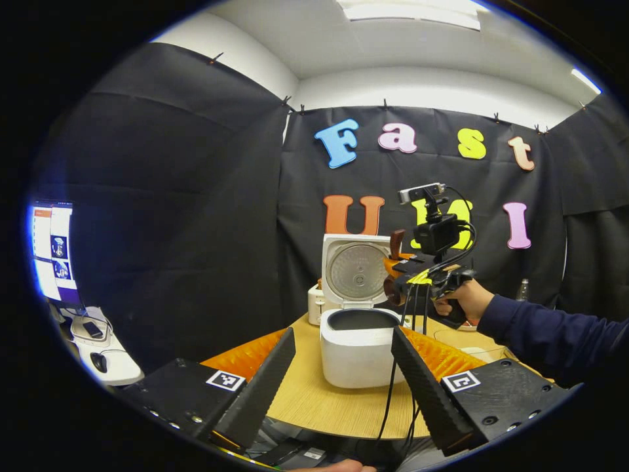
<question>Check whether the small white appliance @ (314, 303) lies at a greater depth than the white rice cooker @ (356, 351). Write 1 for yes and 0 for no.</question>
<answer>1</answer>
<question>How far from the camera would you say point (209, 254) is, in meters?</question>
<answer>0.786 meters.</answer>
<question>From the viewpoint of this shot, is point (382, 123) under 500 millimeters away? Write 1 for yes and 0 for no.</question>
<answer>0</answer>
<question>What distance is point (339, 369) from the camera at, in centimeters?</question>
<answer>Close to 33.0 centimeters.</answer>
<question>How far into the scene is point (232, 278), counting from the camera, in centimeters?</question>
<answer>87.3 centimeters.</answer>
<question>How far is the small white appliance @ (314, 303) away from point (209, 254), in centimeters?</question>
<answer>About 47.5 centimeters apart.</answer>
